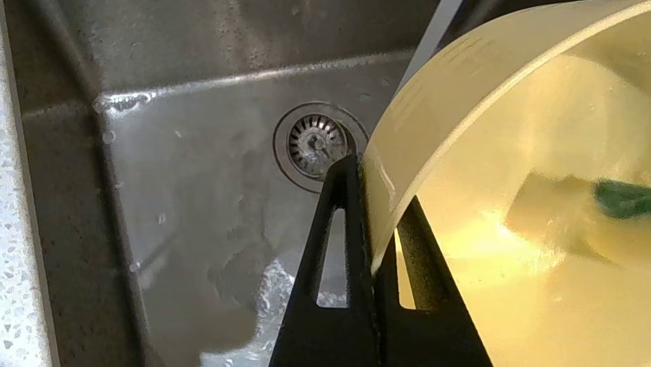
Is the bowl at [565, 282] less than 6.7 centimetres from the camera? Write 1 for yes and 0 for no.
0
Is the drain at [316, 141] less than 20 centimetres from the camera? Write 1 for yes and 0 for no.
0
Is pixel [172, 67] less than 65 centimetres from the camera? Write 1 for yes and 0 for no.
1
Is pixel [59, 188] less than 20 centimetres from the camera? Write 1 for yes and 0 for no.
0
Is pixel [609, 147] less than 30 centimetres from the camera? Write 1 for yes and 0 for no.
1
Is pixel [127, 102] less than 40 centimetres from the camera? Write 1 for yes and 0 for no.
0
